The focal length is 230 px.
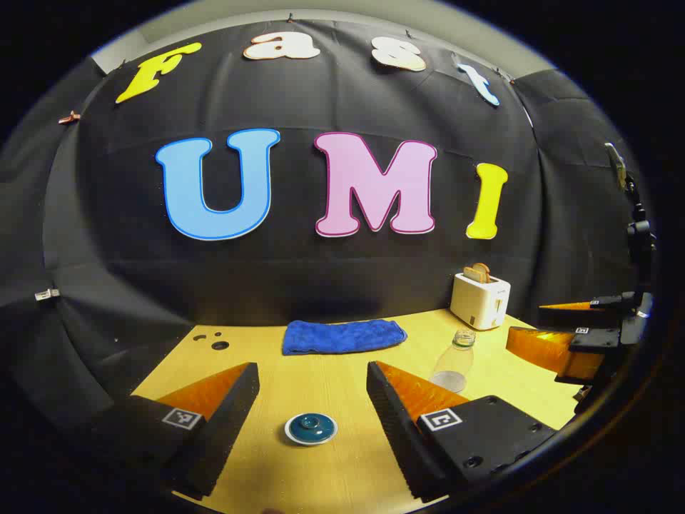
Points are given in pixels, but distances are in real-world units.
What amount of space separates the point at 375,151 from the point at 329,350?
61.2 cm

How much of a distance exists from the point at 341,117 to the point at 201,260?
590mm

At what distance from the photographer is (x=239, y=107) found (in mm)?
438

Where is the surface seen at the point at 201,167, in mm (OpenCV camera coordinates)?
(-346, -267, 458)

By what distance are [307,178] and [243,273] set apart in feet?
1.113

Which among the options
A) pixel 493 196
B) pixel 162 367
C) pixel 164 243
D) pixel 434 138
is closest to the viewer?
pixel 162 367

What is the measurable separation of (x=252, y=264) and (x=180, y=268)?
0.223 m

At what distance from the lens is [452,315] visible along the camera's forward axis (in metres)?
0.739

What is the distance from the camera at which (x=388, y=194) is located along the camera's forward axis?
1.926ft

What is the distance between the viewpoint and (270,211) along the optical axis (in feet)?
1.790

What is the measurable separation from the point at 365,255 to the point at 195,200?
49.2 cm

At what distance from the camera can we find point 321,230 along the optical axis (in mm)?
584

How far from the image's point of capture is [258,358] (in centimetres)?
51.6

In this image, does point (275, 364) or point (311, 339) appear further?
point (311, 339)

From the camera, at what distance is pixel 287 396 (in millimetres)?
381

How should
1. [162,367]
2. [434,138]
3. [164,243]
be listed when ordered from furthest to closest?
[434,138]
[164,243]
[162,367]

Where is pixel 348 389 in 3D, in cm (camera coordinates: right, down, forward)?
(2.4, 31.8, 41.2)

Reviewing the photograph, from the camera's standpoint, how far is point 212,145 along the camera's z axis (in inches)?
17.82

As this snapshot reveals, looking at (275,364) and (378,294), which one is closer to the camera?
(275,364)

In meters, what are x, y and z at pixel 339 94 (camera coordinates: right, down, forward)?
(0.016, -0.516, 0.489)

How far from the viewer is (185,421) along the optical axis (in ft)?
0.162

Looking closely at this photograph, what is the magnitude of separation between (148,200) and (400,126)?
748mm

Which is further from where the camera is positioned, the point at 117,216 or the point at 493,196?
the point at 493,196
